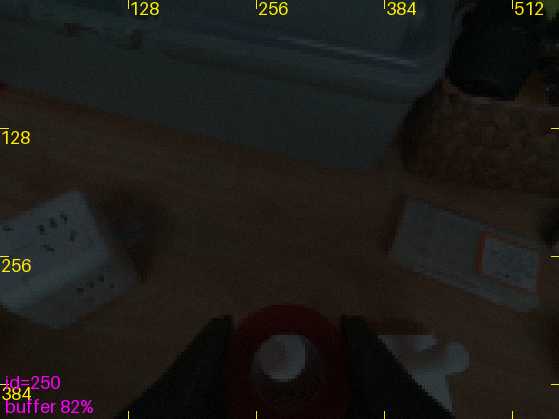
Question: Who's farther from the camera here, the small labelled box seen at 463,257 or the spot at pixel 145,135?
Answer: the spot at pixel 145,135

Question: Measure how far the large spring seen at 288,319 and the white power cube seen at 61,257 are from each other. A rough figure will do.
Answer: 15 centimetres

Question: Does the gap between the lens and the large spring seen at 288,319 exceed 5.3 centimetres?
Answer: yep

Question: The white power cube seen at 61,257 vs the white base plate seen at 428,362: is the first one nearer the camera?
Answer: nope

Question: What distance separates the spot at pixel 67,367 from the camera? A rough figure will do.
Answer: 21 centimetres

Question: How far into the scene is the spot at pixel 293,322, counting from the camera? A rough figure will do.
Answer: 9 centimetres

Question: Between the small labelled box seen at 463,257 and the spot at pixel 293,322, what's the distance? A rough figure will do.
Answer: 19 centimetres

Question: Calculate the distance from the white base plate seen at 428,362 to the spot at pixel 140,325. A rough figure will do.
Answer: 17 centimetres

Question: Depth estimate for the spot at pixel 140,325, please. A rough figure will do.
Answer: 22 centimetres

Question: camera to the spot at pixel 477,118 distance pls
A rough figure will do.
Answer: 22 centimetres

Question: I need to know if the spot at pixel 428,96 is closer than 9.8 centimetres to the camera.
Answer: nope

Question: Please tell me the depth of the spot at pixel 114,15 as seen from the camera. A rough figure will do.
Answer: 20 centimetres

